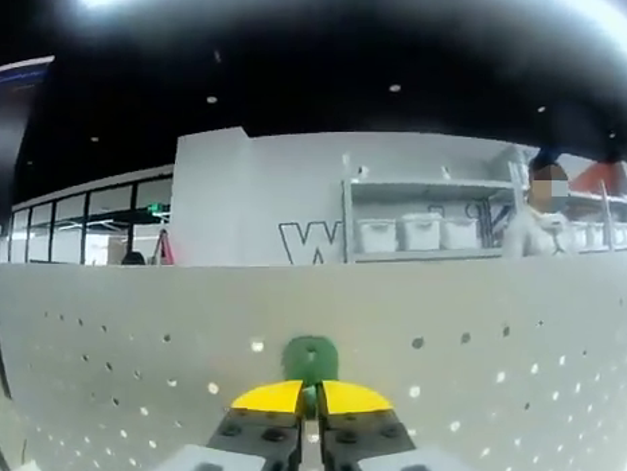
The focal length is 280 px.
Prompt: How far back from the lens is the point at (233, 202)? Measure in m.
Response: 2.62

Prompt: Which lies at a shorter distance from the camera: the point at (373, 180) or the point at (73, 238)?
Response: point at (373, 180)

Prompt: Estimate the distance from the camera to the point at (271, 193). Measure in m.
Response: 2.75

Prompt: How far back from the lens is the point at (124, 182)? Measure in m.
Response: 3.53

